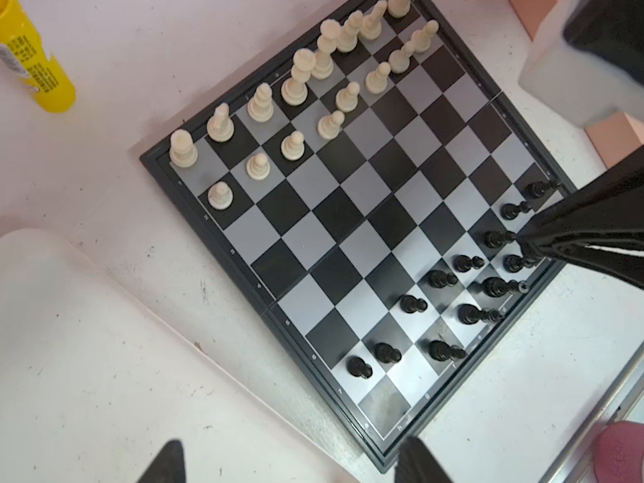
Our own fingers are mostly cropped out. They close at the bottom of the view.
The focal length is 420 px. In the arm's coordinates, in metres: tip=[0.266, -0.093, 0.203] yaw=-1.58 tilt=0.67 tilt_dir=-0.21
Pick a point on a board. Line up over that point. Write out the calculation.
Board: pixel (332, 237)
Where the gripper would land: (237, 369)
Offset right in the picture ≈ 0.061 m
Offset up in the picture ≈ 0.083 m
Picture right, in the arm's axes = (cos(yaw), sin(yaw)) = (cos(-1.58), sin(-1.58)) = (-0.009, -1.000)
Picture up, in the arm's axes = (-sin(yaw), cos(yaw)) = (1.000, -0.009)
Move = offset right × picture right + offset up × picture up = 0.061 × (-0.009, -1.000) + 0.083 × (1.000, -0.009) = (0.082, -0.062) m
Target = tip + move = (0.266, -0.093) + (0.082, -0.062) = (0.348, -0.155) m
Length of the move = √(0.082² + (-0.062)²) = 0.103 m
Lined up before moving (within 0.02 m)? 0.103 ≥ 0.02, so no
